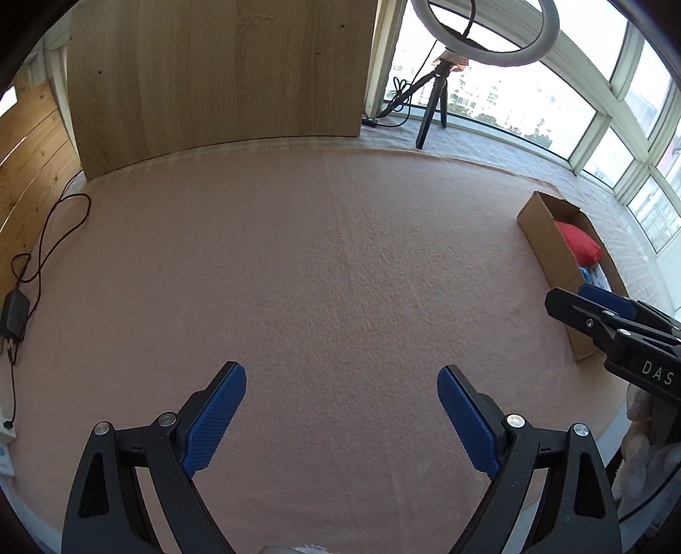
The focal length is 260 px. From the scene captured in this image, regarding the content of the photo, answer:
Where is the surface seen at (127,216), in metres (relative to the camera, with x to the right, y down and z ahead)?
(-0.287, -0.099, 0.253)

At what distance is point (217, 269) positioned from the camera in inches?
9.13

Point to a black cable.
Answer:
(46, 238)

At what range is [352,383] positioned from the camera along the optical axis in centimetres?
19.6

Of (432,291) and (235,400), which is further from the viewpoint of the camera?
(432,291)

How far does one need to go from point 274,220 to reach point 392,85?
0.39 m

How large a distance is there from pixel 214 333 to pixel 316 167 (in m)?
0.26

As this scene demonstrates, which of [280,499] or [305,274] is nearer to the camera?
[280,499]

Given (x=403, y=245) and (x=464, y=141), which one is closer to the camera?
(x=403, y=245)

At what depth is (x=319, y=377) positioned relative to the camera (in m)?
0.20

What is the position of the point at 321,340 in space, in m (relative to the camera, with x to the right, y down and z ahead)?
(-0.017, 0.041, 0.211)

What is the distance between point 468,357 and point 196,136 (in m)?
0.49

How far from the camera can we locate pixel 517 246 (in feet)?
1.03

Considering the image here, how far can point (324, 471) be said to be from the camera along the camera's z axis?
15.8 centimetres

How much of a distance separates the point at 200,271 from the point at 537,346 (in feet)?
1.21

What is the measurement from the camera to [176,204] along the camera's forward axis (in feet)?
0.89

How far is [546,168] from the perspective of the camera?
0.56 metres

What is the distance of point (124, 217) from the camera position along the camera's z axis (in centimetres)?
25.3
